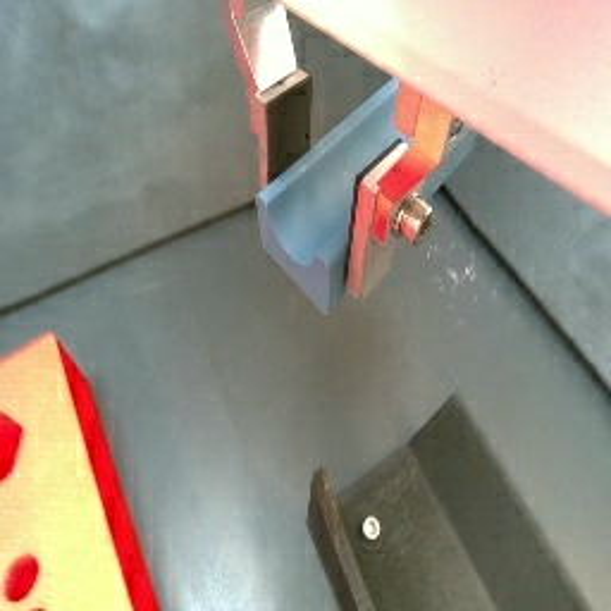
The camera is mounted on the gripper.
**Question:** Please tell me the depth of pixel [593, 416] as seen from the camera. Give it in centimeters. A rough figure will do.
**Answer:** 26 centimeters

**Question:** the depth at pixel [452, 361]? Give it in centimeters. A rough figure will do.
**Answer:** 28 centimeters

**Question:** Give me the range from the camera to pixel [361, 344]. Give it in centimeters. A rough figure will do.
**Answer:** 29 centimeters

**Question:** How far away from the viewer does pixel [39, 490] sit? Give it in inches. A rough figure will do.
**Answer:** 7 inches

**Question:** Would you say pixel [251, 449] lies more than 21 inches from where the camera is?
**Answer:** no

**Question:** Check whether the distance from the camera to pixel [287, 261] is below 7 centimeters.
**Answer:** no

